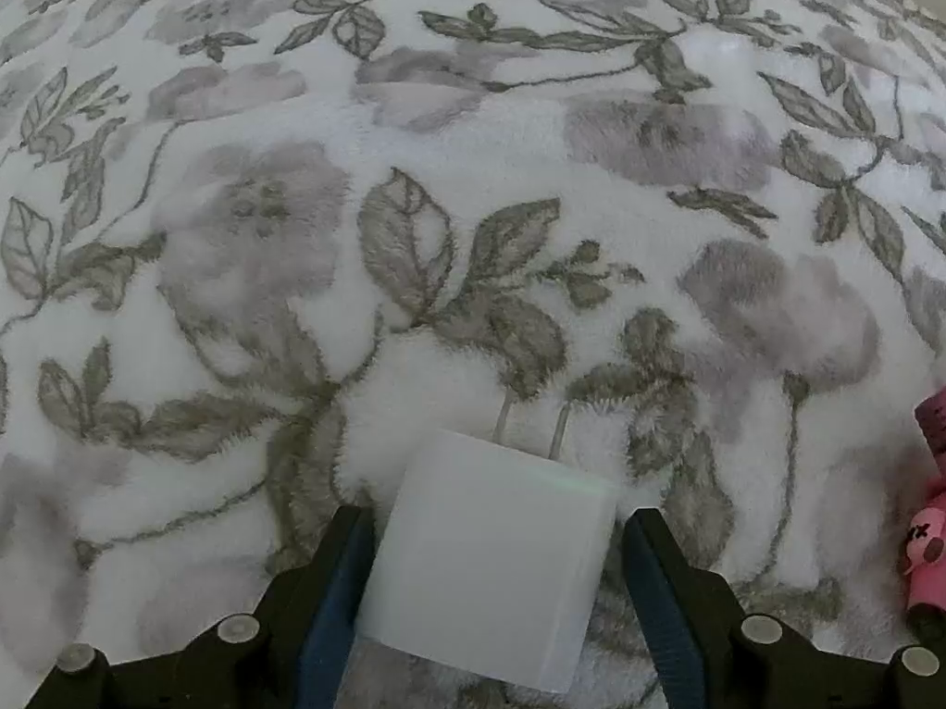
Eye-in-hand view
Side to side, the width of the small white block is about 41 mm.
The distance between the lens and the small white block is 100 mm.
